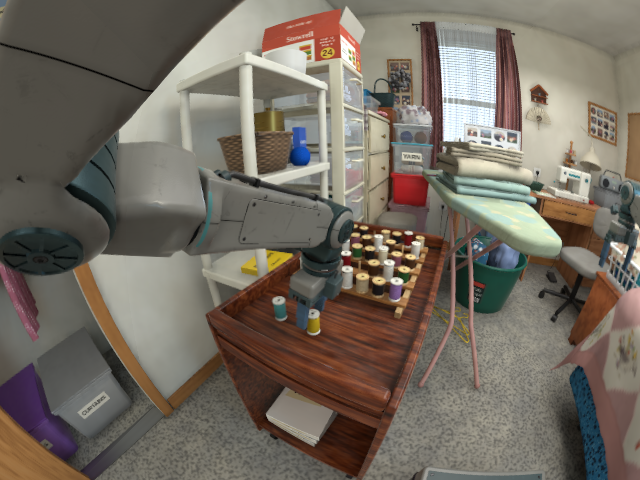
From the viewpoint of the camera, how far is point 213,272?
831 mm

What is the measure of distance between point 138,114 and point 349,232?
802mm

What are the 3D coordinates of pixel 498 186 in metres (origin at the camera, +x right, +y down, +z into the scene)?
(0.698, -0.209, 0.776)

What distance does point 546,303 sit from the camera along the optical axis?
1.336m

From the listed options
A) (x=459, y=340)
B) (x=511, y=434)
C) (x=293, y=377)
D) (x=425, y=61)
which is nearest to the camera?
(x=293, y=377)

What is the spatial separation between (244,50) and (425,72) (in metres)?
1.609

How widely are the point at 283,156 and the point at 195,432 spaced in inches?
46.22

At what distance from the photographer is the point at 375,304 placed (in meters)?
0.588

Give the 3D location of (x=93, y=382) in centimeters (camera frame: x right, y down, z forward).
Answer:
(-96.9, 61.0, 60.9)

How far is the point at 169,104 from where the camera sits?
69.6 cm

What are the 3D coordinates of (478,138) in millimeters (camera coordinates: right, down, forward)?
(1330, -852, 1658)

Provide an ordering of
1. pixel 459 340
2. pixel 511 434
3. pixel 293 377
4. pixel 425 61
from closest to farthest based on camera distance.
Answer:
pixel 293 377
pixel 511 434
pixel 459 340
pixel 425 61

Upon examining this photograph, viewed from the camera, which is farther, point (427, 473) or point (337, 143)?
point (337, 143)

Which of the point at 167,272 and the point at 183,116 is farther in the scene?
the point at 167,272

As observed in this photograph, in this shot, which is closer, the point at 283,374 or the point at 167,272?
the point at 283,374

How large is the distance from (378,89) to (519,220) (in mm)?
2053

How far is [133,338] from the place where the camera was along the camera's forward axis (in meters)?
0.684

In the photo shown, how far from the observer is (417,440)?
71.5 cm

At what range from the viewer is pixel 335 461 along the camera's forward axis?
1.890ft

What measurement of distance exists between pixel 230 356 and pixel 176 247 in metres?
0.508

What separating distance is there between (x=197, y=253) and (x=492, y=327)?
170.5 cm

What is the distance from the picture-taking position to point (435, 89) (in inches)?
68.24

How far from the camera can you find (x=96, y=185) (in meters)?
0.081
